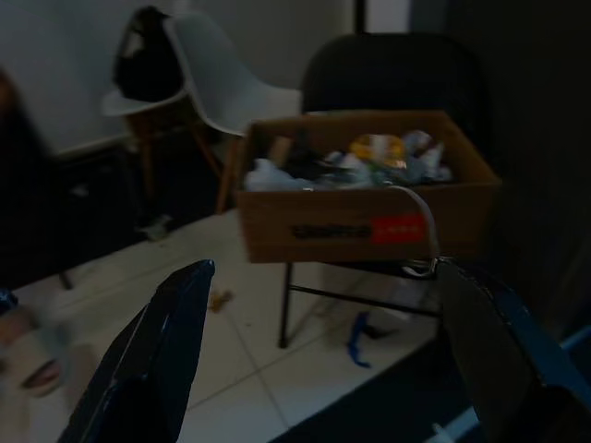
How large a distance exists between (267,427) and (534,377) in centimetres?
89.5

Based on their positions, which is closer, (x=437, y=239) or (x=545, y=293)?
(x=437, y=239)

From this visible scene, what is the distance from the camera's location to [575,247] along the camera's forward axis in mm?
782

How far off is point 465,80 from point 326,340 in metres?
0.709

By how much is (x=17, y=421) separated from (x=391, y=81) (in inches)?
47.50

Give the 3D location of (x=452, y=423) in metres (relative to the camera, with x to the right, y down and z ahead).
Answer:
(0.330, 0.439, 0.793)

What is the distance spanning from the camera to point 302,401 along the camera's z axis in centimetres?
87.2

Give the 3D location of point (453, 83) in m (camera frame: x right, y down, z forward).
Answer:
(0.344, -0.290, 0.820)

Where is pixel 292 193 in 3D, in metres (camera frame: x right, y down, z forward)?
(-0.007, -0.038, 0.620)

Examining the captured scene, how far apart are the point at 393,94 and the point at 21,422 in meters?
1.183

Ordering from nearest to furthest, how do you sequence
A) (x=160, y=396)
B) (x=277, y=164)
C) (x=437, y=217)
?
1. (x=160, y=396)
2. (x=437, y=217)
3. (x=277, y=164)

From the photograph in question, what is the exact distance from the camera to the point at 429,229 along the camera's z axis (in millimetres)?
626

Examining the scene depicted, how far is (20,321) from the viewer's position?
2.839 feet

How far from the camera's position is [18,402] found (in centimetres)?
95.1

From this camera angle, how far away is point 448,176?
0.701 meters

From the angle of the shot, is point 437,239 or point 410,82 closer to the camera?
point 437,239

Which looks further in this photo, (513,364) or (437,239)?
(437,239)

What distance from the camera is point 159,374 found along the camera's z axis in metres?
0.070

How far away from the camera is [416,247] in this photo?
2.209ft

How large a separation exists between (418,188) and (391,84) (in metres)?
0.360

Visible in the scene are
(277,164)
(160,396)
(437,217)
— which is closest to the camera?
(160,396)

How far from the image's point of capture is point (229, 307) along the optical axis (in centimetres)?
111.9

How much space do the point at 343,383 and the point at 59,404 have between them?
0.708m
